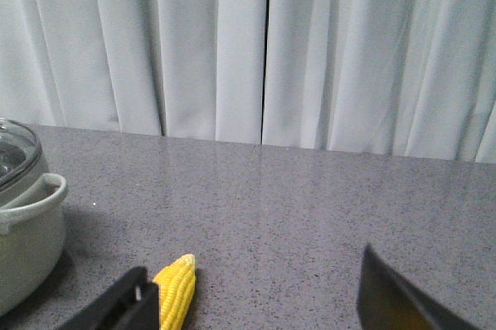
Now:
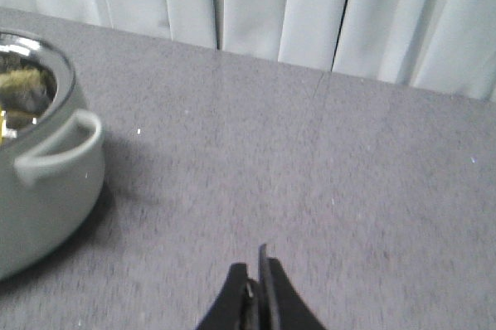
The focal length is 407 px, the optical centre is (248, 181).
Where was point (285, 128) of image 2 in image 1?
[225, 189]
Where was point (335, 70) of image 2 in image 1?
[264, 143]
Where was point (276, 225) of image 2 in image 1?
[222, 263]
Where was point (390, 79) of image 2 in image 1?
[309, 146]
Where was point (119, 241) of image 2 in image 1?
[80, 292]
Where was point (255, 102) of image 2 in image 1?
[197, 172]
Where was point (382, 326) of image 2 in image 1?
[317, 328]
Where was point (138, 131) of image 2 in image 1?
[94, 203]
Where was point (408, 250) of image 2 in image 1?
[335, 270]
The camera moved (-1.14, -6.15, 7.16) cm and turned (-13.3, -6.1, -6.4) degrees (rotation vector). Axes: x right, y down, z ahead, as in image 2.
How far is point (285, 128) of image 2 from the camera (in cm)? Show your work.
Match in image 1: (225, 189)
Lens distortion: small
Without the rotation = (225, 189) rotated by (13.3, 6.1, 6.4) degrees = (273, 93)
Disparity in y = 93 − 128 = -35 px
Pixels from centre = 93 − 181 = -88 px
Depth = (focal length × move down − pixels from centre × move ahead) ÷ disparity = (407 × (-6.15) − (-88) × 7.16) ÷ (-35) = (-2503.05 − (-630.08)) ÷ (-35) = -1872.97 ÷ (-35) = 53.5 cm
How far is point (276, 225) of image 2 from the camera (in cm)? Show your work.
Match in image 1: (222, 263)
Lens distortion: small
Without the rotation = (222, 263) rotated by (13.3, 6.1, 6.4) degrees = (262, 167)
Disparity in y = 167 − 225 = -58 px
Pixels from centre = 167 − 181 = -14 px
Depth = (focal length × move down − pixels from centre × move ahead) ÷ disparity = (407 × (-6.15) − (-14) × 7.16) ÷ (-58) = (-2503.05 − (-100.24)) ÷ (-58) = -2402.81 ÷ (-58) = 41.4 cm
